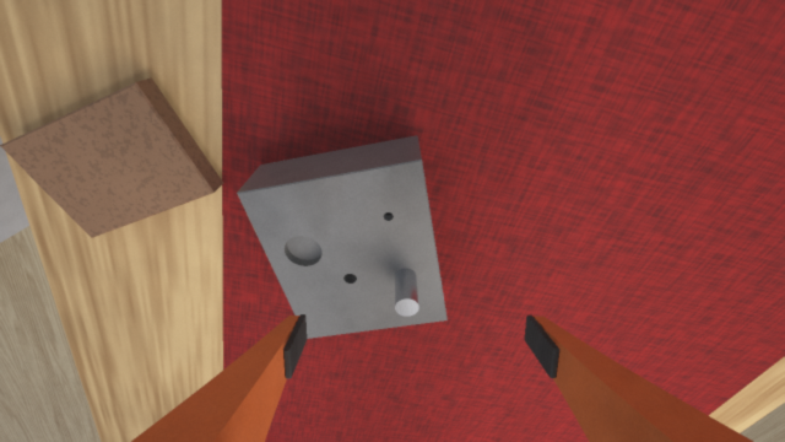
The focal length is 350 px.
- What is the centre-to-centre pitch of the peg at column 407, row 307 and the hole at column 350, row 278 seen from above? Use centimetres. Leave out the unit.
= 2.6
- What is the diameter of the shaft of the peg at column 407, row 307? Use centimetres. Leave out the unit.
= 1.0
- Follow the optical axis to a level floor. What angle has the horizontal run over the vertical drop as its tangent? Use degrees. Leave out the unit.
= 31
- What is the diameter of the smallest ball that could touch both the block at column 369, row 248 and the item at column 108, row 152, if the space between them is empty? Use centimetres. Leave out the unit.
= 2.0
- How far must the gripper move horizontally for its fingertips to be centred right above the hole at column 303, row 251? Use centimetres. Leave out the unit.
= 4.8
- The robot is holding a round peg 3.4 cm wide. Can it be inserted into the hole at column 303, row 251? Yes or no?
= No.
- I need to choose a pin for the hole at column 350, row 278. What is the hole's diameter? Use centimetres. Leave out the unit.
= 0.6
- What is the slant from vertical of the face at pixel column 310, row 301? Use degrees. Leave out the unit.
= 90
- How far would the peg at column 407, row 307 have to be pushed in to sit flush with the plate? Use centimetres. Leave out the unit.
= 1.9
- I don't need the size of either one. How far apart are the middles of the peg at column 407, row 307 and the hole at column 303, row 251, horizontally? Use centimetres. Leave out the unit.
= 4.7
